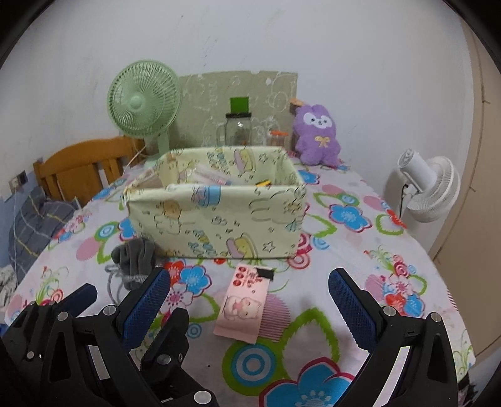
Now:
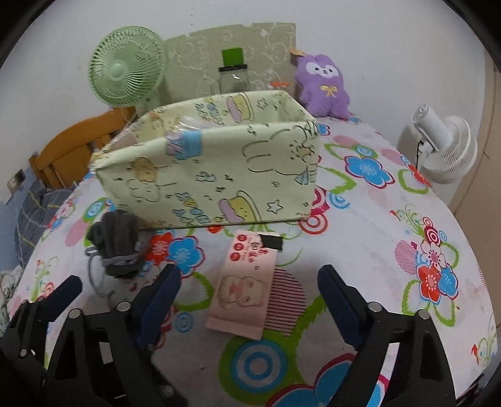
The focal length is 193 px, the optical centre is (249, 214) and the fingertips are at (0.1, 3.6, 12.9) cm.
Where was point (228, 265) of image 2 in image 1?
[231, 289]
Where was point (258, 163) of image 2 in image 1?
[259, 214]
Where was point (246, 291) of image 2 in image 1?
[245, 308]
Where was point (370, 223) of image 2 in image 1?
[345, 261]
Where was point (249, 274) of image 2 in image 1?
[248, 296]
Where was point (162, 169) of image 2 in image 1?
[186, 211]
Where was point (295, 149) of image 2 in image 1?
[287, 206]
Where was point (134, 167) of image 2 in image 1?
[163, 206]
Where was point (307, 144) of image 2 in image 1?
[296, 202]
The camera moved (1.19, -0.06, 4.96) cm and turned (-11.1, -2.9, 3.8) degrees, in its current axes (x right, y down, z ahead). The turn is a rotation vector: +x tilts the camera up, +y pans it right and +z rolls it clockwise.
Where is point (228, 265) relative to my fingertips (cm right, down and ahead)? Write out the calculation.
In image 1: (231, 289)
Lens distortion: small
Corrected for the turn = (231, 289) rotated by (11.1, 2.9, -3.8) degrees = (245, 249)
Disparity in x = 245 − 228 = 17 px
Pixels from centre = 245 − 249 = -4 px
Depth = (focal length × move right − pixels from centre × move ahead) ÷ disparity = (193 × 1.19 − (-4) × 4.96) ÷ 17 = (229.67 − (-19.84)) ÷ 17 = 249.51 ÷ 17 = 14.7 cm
Right of the camera = (x − centre x) × depth ÷ focal length = (228 − 249) × 14.7 ÷ 193 = -1.6 cm
Down from the camera = (y − centre y) × depth ÷ focal length = (265 − 214) × 14.7 ÷ 193 = 3.9 cm
Offset = (right, down, depth) − fingertips = (-1.6, 3.9, 14.7) − (0.1, 3.6, 12.9) = (-1.7, 0.3, 1.8) cm
If I closed now, would that point be between the fingertips? no
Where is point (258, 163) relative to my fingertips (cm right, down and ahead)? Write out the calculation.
In image 1: (259, 214)
Lens distortion: too large to triangulate
Depth ≈ 13.5 cm
Right of the camera ≈ 0.7 cm
Down from the camera ≈ -3.7 cm
Offset = (right, down, depth) − fingertips = (0.7, -3.7, 13.5) − (0.1, 3.6, 12.9) = (0.6, -7.3, 0.6) cm
If I closed now, would that point be between the fingertips? no
